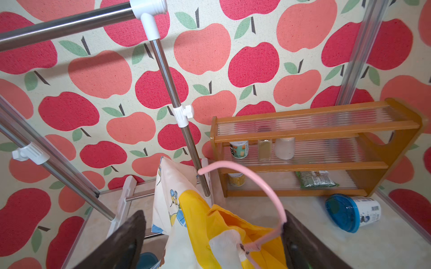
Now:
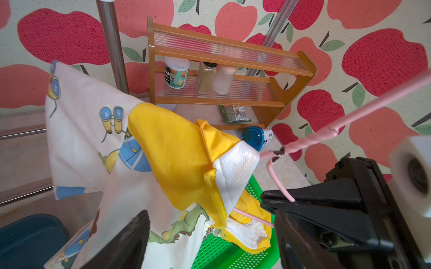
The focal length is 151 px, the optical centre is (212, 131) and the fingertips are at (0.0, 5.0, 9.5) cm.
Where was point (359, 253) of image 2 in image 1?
out of view
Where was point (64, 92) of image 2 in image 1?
[162, 175]
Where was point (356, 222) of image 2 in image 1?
out of view
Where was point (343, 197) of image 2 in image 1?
out of view
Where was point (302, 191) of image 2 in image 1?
out of view
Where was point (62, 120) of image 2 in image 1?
[160, 188]
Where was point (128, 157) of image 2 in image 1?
[181, 218]
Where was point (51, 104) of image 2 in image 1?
[158, 179]
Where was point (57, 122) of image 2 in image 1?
[159, 189]
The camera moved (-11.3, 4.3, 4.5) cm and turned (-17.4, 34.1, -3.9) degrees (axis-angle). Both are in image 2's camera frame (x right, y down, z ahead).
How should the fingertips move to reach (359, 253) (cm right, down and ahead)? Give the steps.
In image 1: out of view, so can't triangulate
Depth by eye ≈ 10.9 cm
Right of the camera ≈ 10.7 cm
Down from the camera ≈ 8.3 cm
Offset = (right, down, depth) - fingertips = (10.7, 8.3, 10.9) - (0.0, 5.0, 9.5) = (10.7, 3.3, 1.4) cm
Between the fingers? no
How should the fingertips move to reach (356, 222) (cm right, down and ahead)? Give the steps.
In image 1: out of view, so can't triangulate
Depth by eye ≈ 11.4 cm
Right of the camera ≈ 10.9 cm
Down from the camera ≈ 6.5 cm
Offset = (right, down, depth) - fingertips = (10.9, 6.5, 11.4) - (0.0, 5.0, 9.5) = (10.9, 1.5, 1.9) cm
Between the fingers? no
